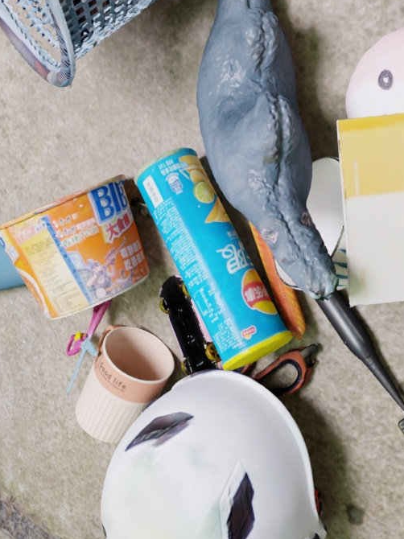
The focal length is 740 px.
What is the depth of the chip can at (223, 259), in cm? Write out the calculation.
Edge pixels: (157, 159), (260, 357)
True size across the view: about 21.5 cm
Size in the image = sqrt((260 - 157)^2 + (357 - 159)^2) = 223 px
Distance = focal length * true size / size in the image = 740 * 21.5 / 223 = 71.3 cm
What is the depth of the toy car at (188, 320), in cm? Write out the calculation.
Edge pixels: (167, 278), (204, 370)
True size across the view: about 10.5 cm
Size in the image = sqrt((204 - 167)^2 + (370 - 278)^2) = 99 px
Distance = focal length * true size / size in the image = 740 * 10.5 / 99 = 78.5 cm
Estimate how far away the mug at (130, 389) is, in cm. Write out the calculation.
Edge pixels: (146, 330), (103, 442)
True size across the view: about 13.5 cm
Size in the image = sqrt((146 - 103)^2 + (442 - 330)^2) = 120 px
Distance = focal length * true size / size in the image = 740 * 13.5 / 120 = 83.2 cm
